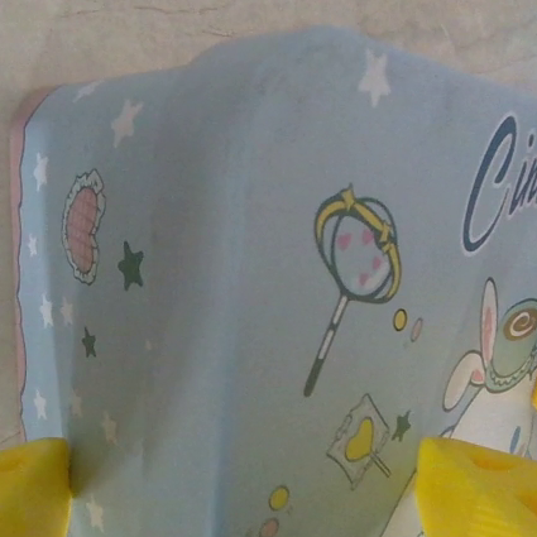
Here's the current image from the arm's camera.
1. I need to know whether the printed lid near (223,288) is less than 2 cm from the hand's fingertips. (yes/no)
No.
